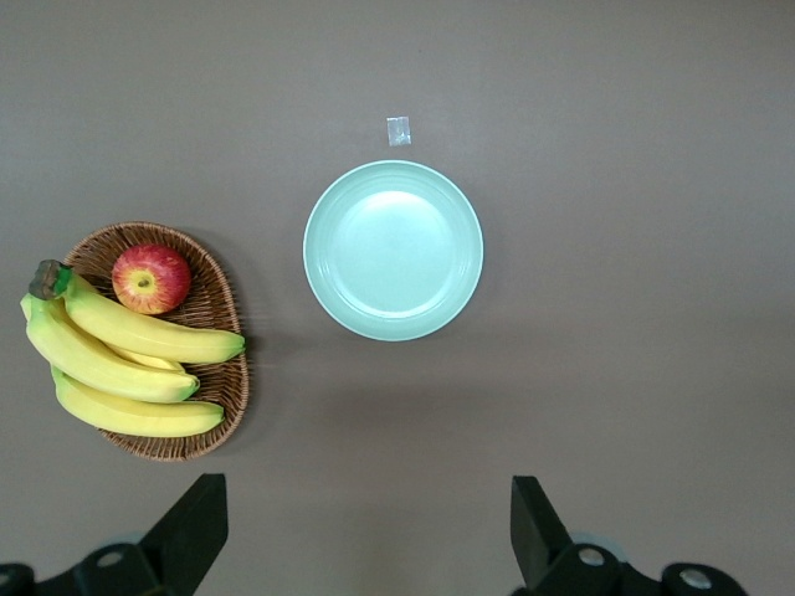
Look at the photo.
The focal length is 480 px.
Say someone nudges the apple straight away from the middle of the picture. Would it slide left or right?
A. left
B. right
A

If the apple is the target, is a rightward correction in the camera view the wrong move?
A. no
B. yes
B

